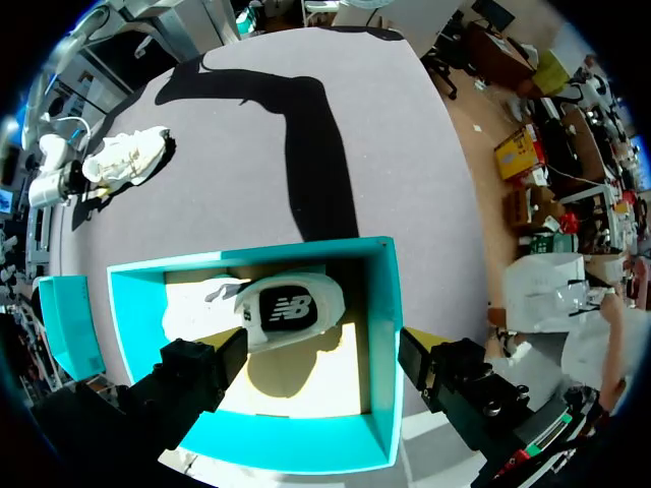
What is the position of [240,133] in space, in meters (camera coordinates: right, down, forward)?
(-0.156, -0.216, 0.341)

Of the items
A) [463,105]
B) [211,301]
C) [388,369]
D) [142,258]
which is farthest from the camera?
[463,105]

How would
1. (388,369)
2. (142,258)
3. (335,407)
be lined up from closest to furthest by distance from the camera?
1. (388,369)
2. (335,407)
3. (142,258)

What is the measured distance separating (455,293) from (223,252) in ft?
1.15

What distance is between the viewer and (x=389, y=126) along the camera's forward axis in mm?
336

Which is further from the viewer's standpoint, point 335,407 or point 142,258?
point 142,258

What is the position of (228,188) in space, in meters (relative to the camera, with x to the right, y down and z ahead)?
(-0.163, -0.103, 0.333)

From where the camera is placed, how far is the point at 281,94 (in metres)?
0.35

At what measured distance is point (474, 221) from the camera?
1.053 feet

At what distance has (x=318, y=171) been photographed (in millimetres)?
331

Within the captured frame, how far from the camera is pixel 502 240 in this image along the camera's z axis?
1.05 m

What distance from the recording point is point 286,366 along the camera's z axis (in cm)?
30.6

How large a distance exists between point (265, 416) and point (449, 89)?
2094mm

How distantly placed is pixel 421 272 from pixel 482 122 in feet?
5.56

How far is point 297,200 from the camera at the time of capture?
329 mm

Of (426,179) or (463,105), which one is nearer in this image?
(426,179)

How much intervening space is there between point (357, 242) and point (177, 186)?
1.213 ft

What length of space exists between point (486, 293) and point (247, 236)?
17.23 inches

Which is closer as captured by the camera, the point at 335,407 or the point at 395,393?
the point at 395,393

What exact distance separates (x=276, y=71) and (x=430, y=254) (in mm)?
494

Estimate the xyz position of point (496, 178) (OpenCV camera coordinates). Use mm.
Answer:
(1211, -493, 1084)

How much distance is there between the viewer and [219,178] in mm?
335

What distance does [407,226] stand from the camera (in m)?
0.32
